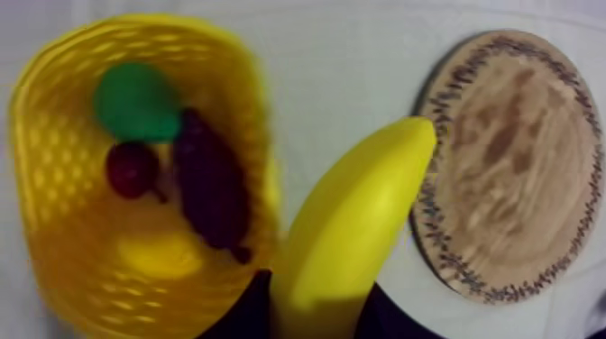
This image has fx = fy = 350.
<question>In image coordinates, must the small red fruit near (130, 168) move up or down to reach the green rounded toy fruit near (136, 100)?</question>
<answer>Up.</answer>
<question>Is the dark elongated fruit near (209, 184) narrow enough to fit between fingers that open to 0.028 m? Write 1 for yes and 0 for no.</question>
<answer>0</answer>
<question>Which way sideways should the small red fruit near (130, 168) move so that it sits halfway across the photo horizontally?</question>
<answer>Right.</answer>
<question>Tell me whether the green rounded toy fruit near (136, 100) needs to go down or up in the image to reach the dark elongated fruit near (209, 184).</question>
<answer>Down.</answer>
